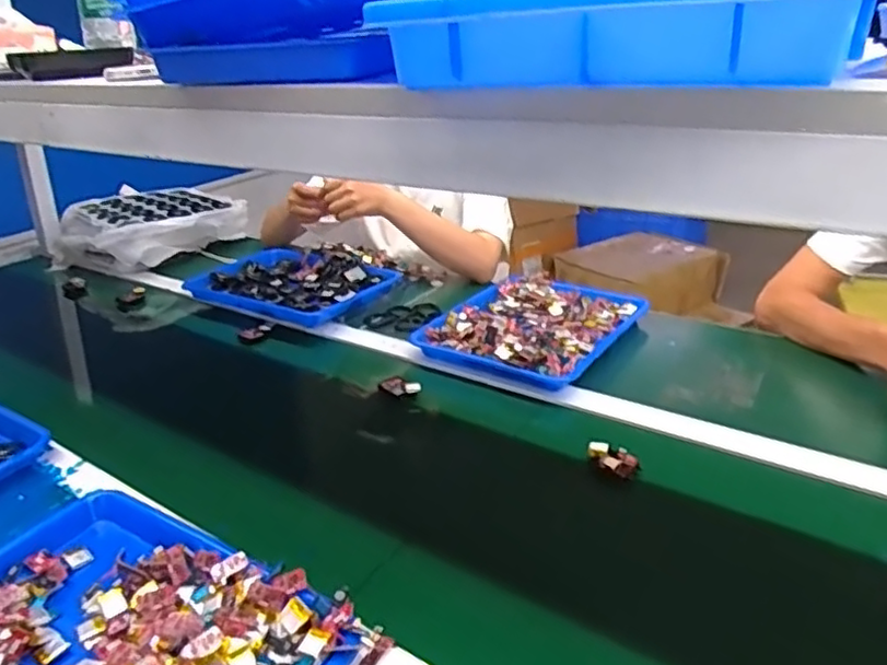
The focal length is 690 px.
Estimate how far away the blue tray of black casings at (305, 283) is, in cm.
125.8
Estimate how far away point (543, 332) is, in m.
1.019
